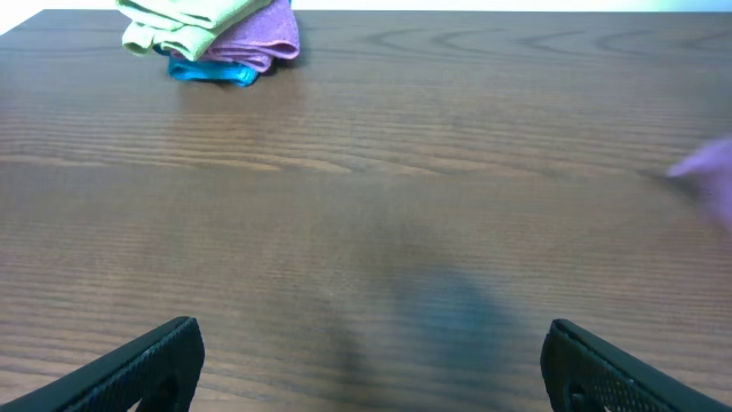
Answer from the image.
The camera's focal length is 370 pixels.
The blue cloth at (x=187, y=70) left of the gripper? Yes or no? Answer: Yes
Camera frame question: should the TCP go up or down to point at the blue cloth at (x=187, y=70)? Answer: Up
What's the approach distance from the fingertips to the blue cloth at (x=187, y=70)? Answer: 366 mm
